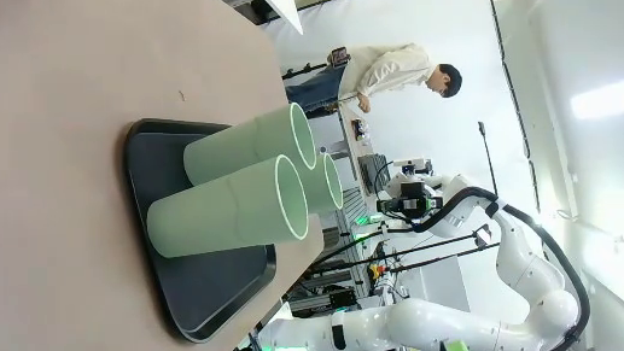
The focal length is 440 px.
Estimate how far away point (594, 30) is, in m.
2.718
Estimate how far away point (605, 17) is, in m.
2.533
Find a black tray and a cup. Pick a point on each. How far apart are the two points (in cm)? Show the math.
Black tray: at (204, 288), depth ≈ 51.9 cm
Cup: at (255, 206), depth ≈ 39.3 cm
Gap in the image plane ≈ 13.5 cm
Depth gap = 51.9 - 39.3 = 12.6 cm
Total distance = √(gap in the image plane² + depth gap²) = √(13.5² + 12.6²) = 18.5 cm
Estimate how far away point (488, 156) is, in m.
3.075
